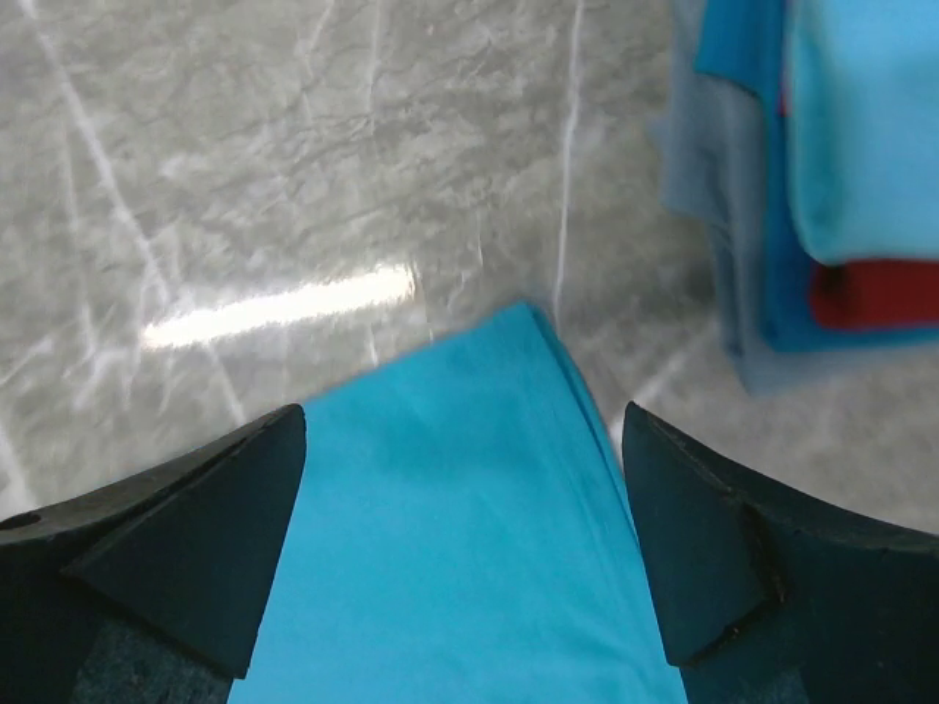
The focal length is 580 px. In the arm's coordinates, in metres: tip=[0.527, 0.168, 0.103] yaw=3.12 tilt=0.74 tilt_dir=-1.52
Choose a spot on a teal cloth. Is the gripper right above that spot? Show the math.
Teal cloth: pixel (461, 565)
Going straight down, the gripper lands at: (485, 367)
Gap right in the image: about -0.011 m
Gap up in the image: about -0.086 m
Image right, in the arm's axes = (cos(yaw), sin(yaw)) = (cos(3.12), sin(3.12)) = (-1.000, 0.022)
Image up, in the arm's axes = (-sin(yaw), cos(yaw)) = (-0.022, -1.000)
Move = gap right * image right + gap up * image up = -0.011 * (-1.000, 0.022) + (-0.086) * (-0.022, -1.000) = (0.013, 0.086) m
Target = tip + move = (0.527, 0.168) + (0.013, 0.086) = (0.540, 0.254) m
Distance to move = sqrt(0.013^2 + 0.086^2) = 0.087 m
Lined up (within 0.02 m)? 0.087 >= 0.02, so no
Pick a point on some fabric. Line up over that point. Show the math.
Fabric: pixel (861, 66)
Going straight down, the gripper lands at: (485, 367)
Gap right in the image: about 0.090 m
Gap up in the image: about 0.083 m
Image right, in the arm's axes = (cos(yaw), sin(yaw)) = (cos(3.12), sin(3.12)) = (-1.000, 0.022)
Image up, in the arm's axes = (-sin(yaw), cos(yaw)) = (-0.022, -1.000)
Move = gap right * image right + gap up * image up = 0.090 * (-1.000, 0.022) + 0.083 * (-0.022, -1.000) = (-0.092, -0.081) m
Target = tip + move = (0.527, 0.168) + (-0.092, -0.081) = (0.435, 0.087) m
Distance to move = sqrt((-0.092)^2 + (-0.081)^2) = 0.123 m
Lined up already (within 0.02 m)? 0.123 >= 0.02, so no
